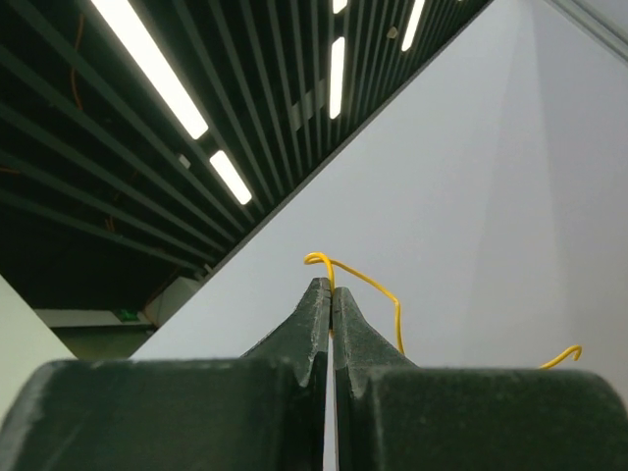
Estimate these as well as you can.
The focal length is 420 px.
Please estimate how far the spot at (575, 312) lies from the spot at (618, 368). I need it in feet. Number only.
0.4

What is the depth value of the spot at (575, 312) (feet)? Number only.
2.4

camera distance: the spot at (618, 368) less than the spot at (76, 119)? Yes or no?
Yes

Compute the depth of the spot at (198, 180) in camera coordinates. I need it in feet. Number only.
9.8

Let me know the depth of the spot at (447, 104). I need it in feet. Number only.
2.7

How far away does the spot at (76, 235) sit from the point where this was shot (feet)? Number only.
8.2

